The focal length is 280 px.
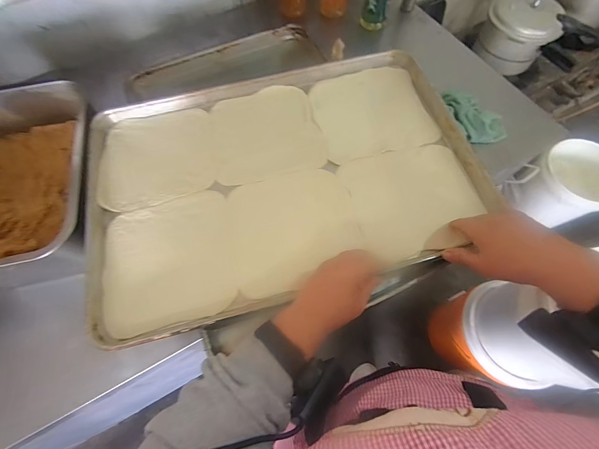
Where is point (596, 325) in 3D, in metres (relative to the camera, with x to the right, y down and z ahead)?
(0.271, 0.093, 0.257)

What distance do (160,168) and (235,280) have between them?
23.8cm

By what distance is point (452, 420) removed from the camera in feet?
0.695

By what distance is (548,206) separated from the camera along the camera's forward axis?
3.717ft

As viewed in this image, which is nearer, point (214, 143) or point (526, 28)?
point (214, 143)

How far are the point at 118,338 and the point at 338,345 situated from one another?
897 mm

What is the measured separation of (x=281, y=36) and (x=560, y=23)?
1156 millimetres

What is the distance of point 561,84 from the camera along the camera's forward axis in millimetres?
1330

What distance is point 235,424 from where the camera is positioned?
238mm

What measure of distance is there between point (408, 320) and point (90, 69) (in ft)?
4.468

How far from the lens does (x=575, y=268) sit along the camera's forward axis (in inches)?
10.73

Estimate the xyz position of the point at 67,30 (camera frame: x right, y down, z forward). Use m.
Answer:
(-0.579, -0.484, 0.703)

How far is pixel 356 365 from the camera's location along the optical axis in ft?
3.629

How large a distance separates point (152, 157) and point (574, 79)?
6.335 ft

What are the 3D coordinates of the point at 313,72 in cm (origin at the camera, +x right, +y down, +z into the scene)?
(2.6, -28.5, 52.7)

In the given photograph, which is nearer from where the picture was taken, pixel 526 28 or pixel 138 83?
pixel 138 83

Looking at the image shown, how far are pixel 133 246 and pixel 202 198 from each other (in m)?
0.121

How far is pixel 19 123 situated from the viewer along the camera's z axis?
1.878 ft

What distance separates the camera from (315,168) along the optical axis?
46.8 cm

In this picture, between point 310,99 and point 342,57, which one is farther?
point 342,57

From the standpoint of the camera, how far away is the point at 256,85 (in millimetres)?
516

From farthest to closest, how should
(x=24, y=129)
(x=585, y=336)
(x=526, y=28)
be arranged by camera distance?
(x=526, y=28) > (x=24, y=129) > (x=585, y=336)

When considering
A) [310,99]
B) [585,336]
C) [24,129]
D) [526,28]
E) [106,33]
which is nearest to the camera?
[585,336]
